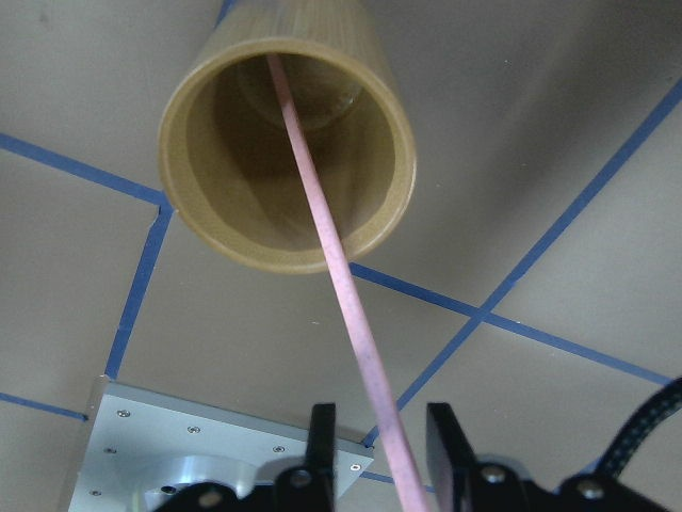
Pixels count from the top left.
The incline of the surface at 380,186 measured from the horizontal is 88 degrees.
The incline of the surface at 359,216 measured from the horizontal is 90 degrees.
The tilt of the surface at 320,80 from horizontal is 8 degrees.
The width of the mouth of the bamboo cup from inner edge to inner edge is 3in.
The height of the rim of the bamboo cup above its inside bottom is 5in.
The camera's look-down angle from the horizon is 53 degrees.
